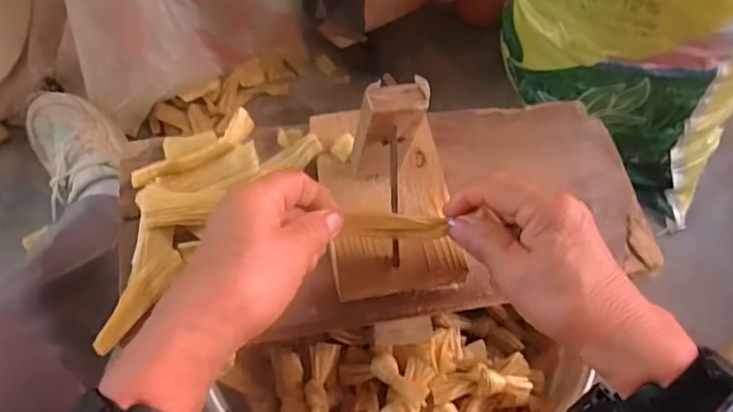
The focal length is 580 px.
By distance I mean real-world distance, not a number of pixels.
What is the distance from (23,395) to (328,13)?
699mm

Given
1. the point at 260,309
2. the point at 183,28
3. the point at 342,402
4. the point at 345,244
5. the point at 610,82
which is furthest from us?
the point at 183,28

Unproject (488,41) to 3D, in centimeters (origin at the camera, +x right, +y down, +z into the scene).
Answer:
(20.2, -27.1, 94.9)

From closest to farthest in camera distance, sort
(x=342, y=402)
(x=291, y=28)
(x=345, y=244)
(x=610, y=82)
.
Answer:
(x=345, y=244)
(x=342, y=402)
(x=610, y=82)
(x=291, y=28)

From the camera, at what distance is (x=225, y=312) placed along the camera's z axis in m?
0.29

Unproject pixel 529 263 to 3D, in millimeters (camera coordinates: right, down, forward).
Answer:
(90, 32, 318)

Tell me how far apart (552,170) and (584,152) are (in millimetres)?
35

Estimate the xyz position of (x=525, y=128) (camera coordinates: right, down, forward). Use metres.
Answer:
(0.134, -0.065, 0.483)

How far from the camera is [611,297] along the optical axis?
30.3cm

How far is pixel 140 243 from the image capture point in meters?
0.40

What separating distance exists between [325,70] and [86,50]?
33.3cm

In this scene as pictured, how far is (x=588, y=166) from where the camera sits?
470mm

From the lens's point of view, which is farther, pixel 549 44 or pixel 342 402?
pixel 549 44

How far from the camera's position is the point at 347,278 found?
0.40 meters

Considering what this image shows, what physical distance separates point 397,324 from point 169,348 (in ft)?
0.69

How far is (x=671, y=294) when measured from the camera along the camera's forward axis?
794mm

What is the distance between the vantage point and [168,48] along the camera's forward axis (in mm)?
760

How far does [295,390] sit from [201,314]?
164mm

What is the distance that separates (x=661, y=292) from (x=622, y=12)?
40.1cm

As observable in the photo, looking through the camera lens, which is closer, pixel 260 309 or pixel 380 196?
pixel 260 309

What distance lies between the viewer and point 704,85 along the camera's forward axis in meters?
0.69

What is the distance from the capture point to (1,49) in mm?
797

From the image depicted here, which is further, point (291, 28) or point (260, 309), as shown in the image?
point (291, 28)
